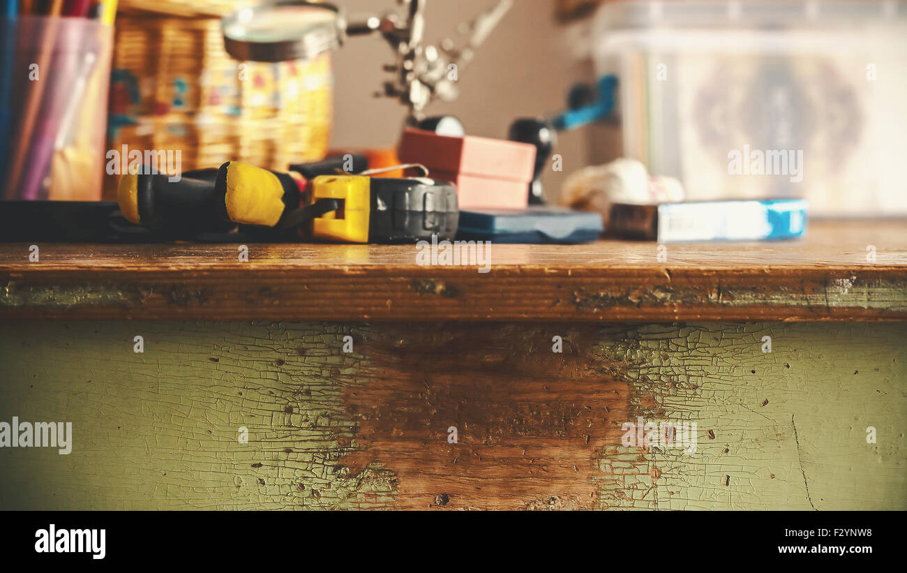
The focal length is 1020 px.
the black knob located at [541, 149], width
About 0.030 metres across.
If you measured from the camera, would the yellow tape measure case located at [384, 209] or the black knob located at [541, 149] be closer?
The yellow tape measure case is nearer.
Can you estimate how long the black knob located at [541, 149] is?
It measures roughly 0.059 metres.
What's the depth of the pink box located at [475, 167] in this frame?
0.598 metres or so.
